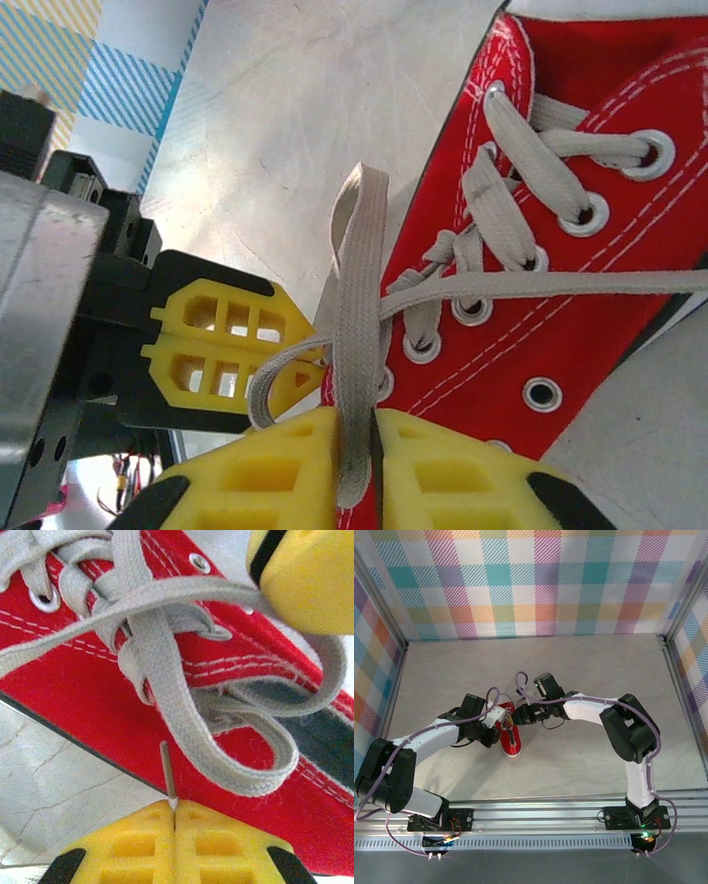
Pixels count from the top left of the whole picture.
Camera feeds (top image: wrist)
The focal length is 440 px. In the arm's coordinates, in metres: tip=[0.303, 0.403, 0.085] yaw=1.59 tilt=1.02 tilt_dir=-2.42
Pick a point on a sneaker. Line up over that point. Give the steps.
Sneaker: pixel (575, 287)
Going straight down, the gripper lands at: (356, 429)
Gap right in the image ~ 0.040 m
Gap up in the image ~ 0.028 m
Image right, in the arm's axes = (cos(yaw), sin(yaw)) = (cos(1.59), sin(1.59)) = (-0.019, 1.000)
Image up, in the arm's axes = (-sin(yaw), cos(yaw)) = (-1.000, -0.019)
Move = gap right * image right + gap up * image up = 0.040 * (-0.019, 1.000) + 0.028 * (-1.000, -0.019) = (-0.029, 0.039) m
Goal = tip + move = (0.303, 0.403) + (-0.029, 0.039) = (0.274, 0.442) m
Length of the move = sqrt((-0.029)**2 + 0.039**2) = 0.049 m
Lined up before the move (within 0.02 m)? 0.049 >= 0.02, so no
